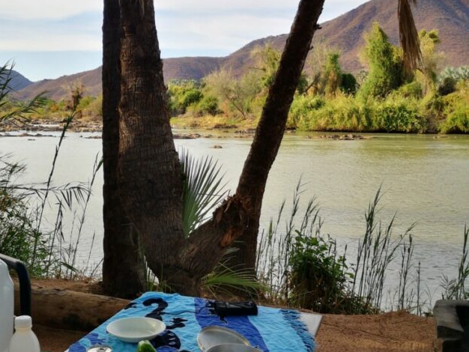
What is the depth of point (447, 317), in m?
2.454
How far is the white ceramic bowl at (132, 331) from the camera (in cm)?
173.0
